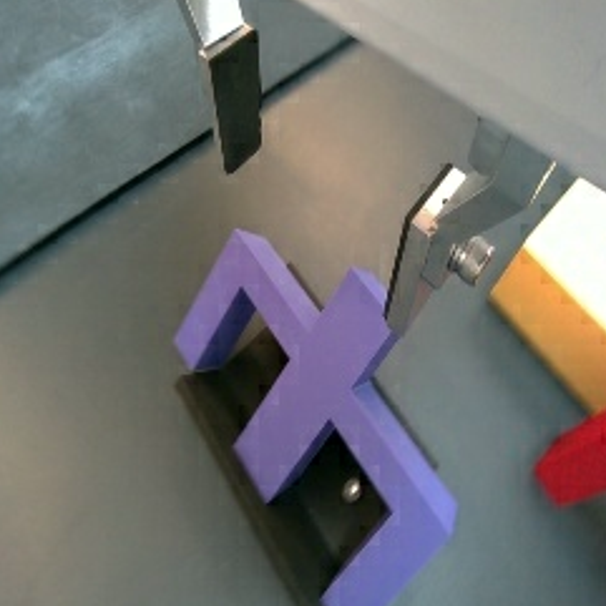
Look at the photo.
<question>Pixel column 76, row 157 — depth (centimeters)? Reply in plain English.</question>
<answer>From the lens, pixel column 76, row 157 is about 29.1 centimeters away.</answer>
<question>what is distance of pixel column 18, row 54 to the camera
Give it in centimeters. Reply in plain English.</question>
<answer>Seen from the camera, pixel column 18, row 54 lies at a depth of 26.9 centimeters.</answer>
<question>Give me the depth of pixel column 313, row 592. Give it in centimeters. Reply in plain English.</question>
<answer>Pixel column 313, row 592 is at a depth of 19.2 centimeters.</answer>
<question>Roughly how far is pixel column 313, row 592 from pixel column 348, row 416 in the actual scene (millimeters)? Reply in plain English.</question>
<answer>Taking depth into account, pixel column 313, row 592 and pixel column 348, row 416 are 69 millimeters apart.</answer>
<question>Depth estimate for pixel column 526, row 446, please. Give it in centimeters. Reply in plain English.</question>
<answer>From the viewpoint of this photo, pixel column 526, row 446 is 25.9 centimeters away.</answer>
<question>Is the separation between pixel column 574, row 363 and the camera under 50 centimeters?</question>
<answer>Yes</answer>
